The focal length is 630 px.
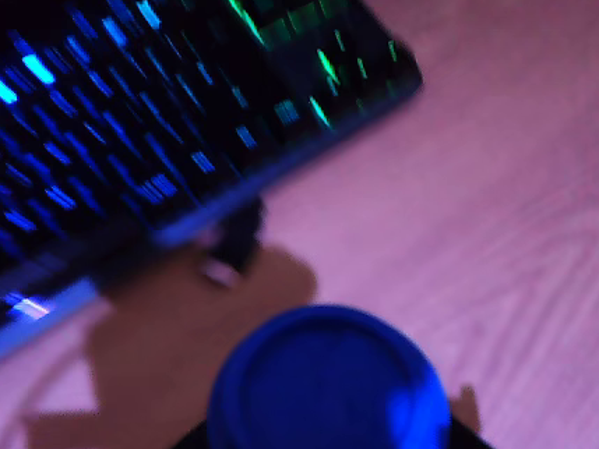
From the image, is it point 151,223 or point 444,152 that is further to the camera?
point 444,152

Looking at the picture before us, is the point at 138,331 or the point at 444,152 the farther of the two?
the point at 444,152

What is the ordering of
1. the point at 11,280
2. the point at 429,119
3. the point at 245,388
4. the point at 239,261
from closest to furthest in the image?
1. the point at 245,388
2. the point at 11,280
3. the point at 239,261
4. the point at 429,119

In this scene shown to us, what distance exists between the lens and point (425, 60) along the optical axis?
37.7 cm

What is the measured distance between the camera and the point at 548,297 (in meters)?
0.31

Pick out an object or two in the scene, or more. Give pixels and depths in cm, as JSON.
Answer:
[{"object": "bright-blue coffee capsule", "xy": [326, 435], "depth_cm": 7.4}]

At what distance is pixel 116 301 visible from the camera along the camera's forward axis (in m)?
0.30

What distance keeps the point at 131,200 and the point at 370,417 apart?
0.23 meters

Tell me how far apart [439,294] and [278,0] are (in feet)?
0.56

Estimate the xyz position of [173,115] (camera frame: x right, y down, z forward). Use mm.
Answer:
(-60, -53, 307)

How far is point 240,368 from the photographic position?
79 mm

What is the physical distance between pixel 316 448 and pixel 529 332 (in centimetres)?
24.9

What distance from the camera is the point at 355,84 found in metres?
0.33

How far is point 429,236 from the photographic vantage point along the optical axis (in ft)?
1.05

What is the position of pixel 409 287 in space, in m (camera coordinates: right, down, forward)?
(0.053, 0.031, 0.306)

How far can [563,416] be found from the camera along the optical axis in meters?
0.28

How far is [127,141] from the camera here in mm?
299

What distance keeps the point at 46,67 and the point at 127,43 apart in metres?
0.04
